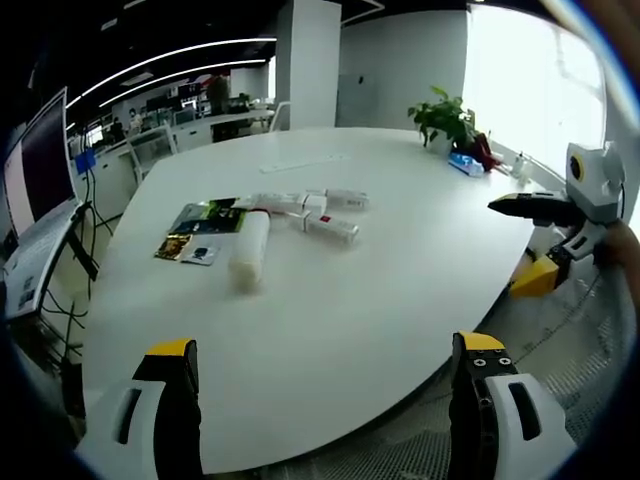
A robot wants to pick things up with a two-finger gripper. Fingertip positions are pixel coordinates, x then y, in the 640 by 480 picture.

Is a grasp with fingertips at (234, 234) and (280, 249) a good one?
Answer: Yes

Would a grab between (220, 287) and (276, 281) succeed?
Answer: No

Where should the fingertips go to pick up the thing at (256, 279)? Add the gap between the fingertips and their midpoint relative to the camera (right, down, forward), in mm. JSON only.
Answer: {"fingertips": [[230, 251], [277, 249]], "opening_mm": 72, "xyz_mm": [-104, 15, 297]}

